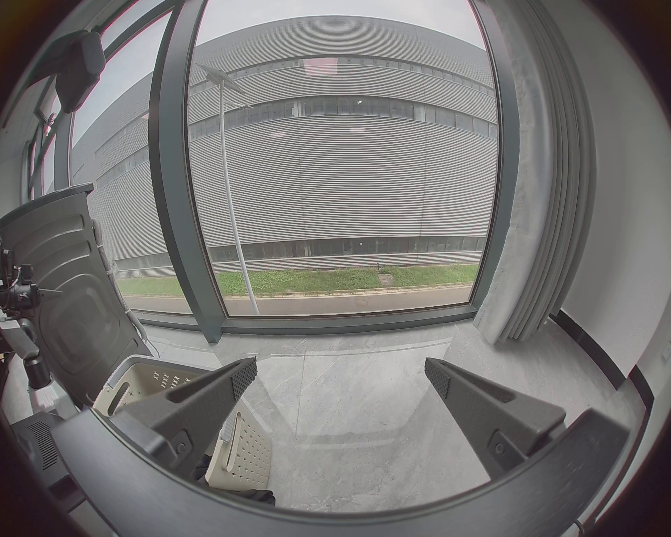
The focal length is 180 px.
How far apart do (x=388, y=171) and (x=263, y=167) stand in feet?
1.600

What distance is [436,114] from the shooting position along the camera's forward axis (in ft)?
1.795

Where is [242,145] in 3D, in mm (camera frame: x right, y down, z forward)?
(-367, -480, 580)

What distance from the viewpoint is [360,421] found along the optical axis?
0.489 meters

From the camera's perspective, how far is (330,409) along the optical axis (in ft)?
1.753

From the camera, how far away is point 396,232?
76.3cm

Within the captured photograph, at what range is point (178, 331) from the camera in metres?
0.840

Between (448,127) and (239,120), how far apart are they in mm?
852

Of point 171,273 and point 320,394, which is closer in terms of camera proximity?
point 320,394

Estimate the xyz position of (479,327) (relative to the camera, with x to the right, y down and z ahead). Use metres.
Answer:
(0.721, 0.299, 0.744)

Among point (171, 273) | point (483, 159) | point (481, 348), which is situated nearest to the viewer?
point (483, 159)

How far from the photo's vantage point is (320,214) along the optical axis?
71.8cm

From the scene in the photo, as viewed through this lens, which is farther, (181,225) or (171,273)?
(171,273)

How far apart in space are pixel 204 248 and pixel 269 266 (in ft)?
1.088

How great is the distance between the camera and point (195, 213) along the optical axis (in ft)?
2.195

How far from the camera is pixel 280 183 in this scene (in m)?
0.657

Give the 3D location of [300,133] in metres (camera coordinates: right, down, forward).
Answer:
(-0.133, -0.504, 0.581)

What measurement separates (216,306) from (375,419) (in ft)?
2.861

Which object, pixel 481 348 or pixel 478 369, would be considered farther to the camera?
pixel 481 348

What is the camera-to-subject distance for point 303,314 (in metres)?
0.926

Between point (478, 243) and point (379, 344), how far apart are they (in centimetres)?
72.7

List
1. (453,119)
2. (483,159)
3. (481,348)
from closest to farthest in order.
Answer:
(453,119), (483,159), (481,348)

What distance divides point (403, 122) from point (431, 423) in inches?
43.07
